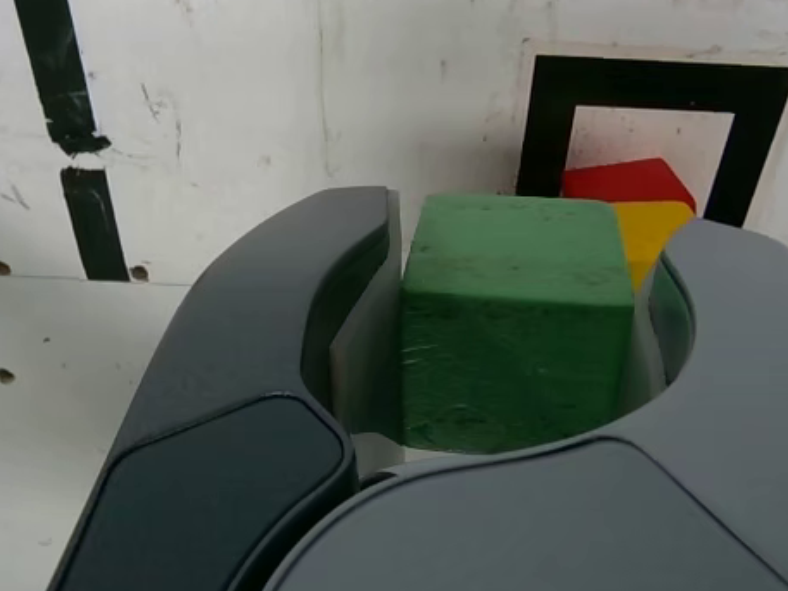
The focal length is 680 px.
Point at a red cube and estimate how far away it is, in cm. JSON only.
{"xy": [621, 181], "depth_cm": 25.8}
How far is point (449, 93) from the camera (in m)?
0.257
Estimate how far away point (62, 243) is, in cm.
29.9
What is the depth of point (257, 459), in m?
0.070
